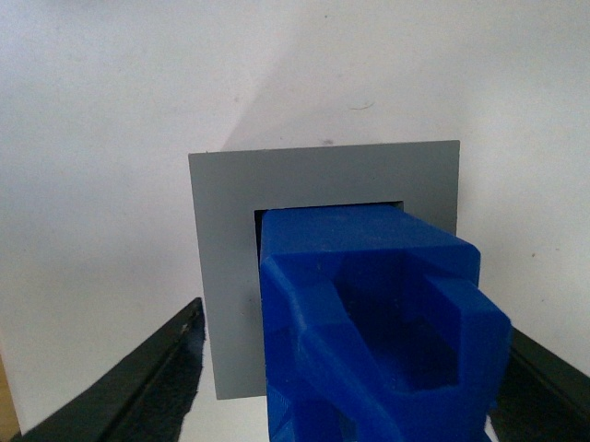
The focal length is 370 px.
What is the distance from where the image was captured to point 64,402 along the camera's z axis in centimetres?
21.1

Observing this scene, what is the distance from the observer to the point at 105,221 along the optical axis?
7.77 inches

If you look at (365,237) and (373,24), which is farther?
(373,24)

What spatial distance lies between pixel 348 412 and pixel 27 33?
22.3cm

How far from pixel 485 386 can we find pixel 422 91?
0.175 meters

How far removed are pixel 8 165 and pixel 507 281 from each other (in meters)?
0.291

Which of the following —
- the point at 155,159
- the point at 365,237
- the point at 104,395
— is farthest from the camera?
the point at 155,159

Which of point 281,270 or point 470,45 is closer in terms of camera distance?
point 281,270

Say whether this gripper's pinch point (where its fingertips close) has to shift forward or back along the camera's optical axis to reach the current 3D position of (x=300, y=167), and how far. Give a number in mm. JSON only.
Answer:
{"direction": "forward", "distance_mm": 20}

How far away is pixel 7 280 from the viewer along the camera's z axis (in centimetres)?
19.7

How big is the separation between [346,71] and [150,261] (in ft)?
0.491

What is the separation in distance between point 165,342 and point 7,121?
177 mm

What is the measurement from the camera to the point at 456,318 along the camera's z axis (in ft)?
0.234

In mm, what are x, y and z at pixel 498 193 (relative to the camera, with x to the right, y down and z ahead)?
(121, -19, 218)

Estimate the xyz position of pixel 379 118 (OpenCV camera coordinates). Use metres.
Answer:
(0.047, -0.060, 0.204)

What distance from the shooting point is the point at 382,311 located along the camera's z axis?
0.273ft

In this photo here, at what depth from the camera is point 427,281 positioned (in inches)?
3.09

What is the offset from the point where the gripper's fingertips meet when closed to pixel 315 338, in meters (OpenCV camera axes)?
(-0.004, -0.003, -0.036)

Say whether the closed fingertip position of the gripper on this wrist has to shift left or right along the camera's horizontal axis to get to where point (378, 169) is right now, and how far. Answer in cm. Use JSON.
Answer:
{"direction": "right", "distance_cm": 2.0}

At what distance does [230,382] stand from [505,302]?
185 mm

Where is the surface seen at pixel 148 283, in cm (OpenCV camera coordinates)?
(-8.2, 3.2, 20.5)

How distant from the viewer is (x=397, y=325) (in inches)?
3.32

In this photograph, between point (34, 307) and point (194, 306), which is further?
point (34, 307)

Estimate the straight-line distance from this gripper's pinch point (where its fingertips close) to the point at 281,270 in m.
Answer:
0.027

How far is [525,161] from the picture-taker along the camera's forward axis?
0.712 ft

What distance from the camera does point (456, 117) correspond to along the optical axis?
20.8 centimetres

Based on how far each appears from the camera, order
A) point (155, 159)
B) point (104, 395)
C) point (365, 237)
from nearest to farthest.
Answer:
point (104, 395)
point (365, 237)
point (155, 159)
